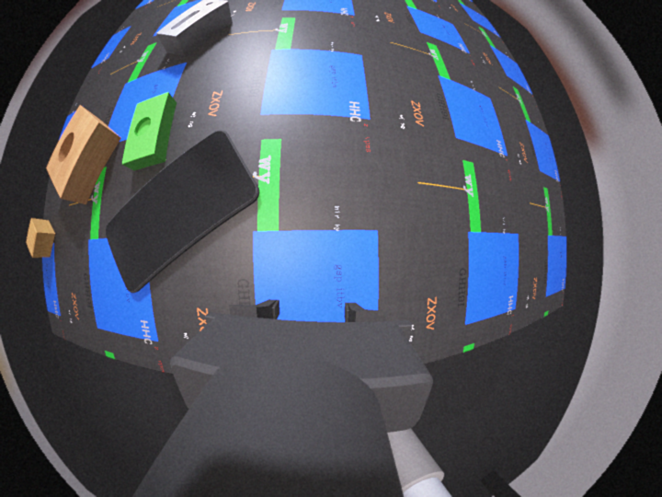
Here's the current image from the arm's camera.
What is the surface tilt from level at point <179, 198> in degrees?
0
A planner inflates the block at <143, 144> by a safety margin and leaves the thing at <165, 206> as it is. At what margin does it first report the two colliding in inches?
0.4
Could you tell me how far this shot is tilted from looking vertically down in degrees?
9
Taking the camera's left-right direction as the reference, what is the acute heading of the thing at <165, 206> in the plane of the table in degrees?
33
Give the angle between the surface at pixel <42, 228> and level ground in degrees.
90
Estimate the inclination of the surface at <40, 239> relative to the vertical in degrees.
1
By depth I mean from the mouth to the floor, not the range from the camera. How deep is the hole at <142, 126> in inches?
0.2
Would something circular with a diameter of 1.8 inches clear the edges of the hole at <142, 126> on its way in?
no
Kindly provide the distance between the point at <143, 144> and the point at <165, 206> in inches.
2.6
